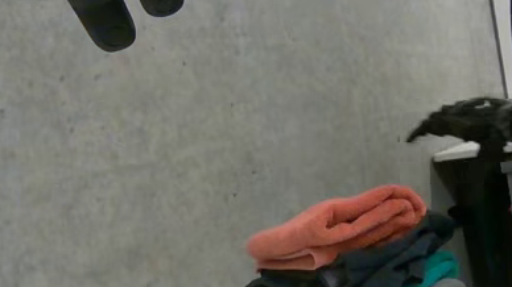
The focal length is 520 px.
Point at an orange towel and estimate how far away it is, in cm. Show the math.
Location: (337, 220)
Edges: (326, 201), (345, 251)
Apparent span = sqrt((345 - 326)^2 + (251 - 201)^2) = 53 px
Actual span: about 6.8 cm
Depth = focal length * actual span / apparent span = 520 * 6.8 / 53 = 66.7 cm
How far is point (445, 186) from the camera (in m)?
1.917
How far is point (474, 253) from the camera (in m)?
1.987
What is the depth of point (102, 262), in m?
0.766
